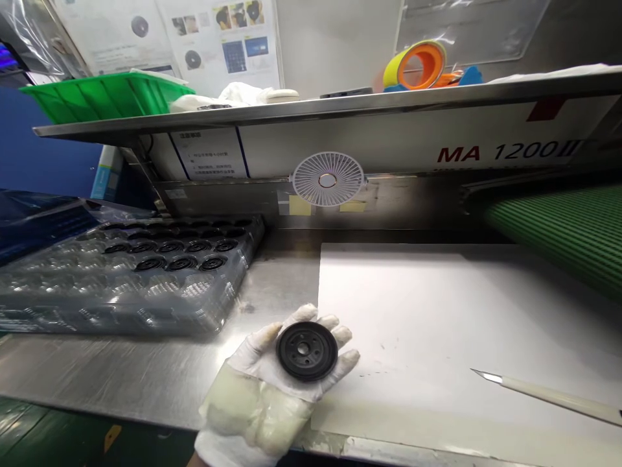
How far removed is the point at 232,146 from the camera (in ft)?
1.90

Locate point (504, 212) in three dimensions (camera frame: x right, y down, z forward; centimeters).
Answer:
(32.4, -4.7, 37.2)

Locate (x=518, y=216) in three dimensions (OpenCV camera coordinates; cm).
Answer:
(32.7, -3.5, 35.3)

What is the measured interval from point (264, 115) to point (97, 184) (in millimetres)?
527

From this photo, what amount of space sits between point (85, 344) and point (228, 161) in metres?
0.64

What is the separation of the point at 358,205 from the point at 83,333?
714mm

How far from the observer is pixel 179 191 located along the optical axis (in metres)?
0.62

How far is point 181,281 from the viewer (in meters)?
0.38

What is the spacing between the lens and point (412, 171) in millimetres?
626

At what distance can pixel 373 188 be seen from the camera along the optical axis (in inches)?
22.70

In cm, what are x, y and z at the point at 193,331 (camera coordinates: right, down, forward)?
(-19.5, 21.4, 32.5)

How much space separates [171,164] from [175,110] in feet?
1.15

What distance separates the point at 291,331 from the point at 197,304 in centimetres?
18.2

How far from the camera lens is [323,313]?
1.226 feet

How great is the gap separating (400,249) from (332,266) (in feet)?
0.68

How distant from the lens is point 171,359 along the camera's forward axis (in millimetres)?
297

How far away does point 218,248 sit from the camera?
485 mm

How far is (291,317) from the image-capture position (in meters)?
0.24
